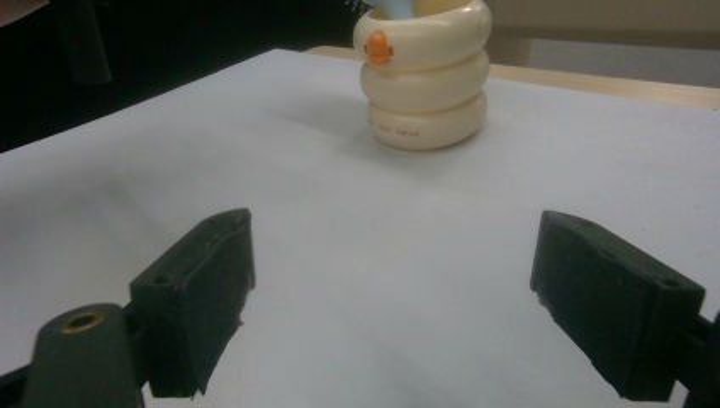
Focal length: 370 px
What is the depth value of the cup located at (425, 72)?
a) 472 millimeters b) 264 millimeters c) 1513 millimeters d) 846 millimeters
b) 264 millimeters
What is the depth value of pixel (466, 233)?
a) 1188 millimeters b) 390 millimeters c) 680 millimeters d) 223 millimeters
d) 223 millimeters
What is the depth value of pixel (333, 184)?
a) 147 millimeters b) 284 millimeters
b) 284 millimeters
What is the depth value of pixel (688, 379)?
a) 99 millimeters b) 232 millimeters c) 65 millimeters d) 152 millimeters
c) 65 millimeters
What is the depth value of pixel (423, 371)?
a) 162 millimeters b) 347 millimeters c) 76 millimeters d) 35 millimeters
a) 162 millimeters
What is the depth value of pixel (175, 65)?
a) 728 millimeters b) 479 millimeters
a) 728 millimeters
